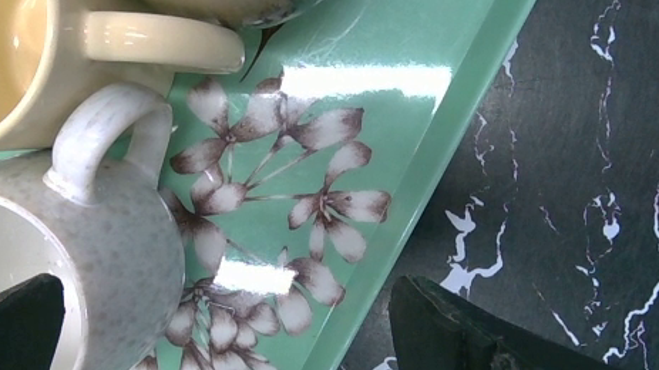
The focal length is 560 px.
Which of the image's two halves, right or left, should you print if you want the speckled off-white cup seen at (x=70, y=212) out of the print?
right
Would the speckled off-white cup appear on the left or right if this photo were shown unmirrored?
left
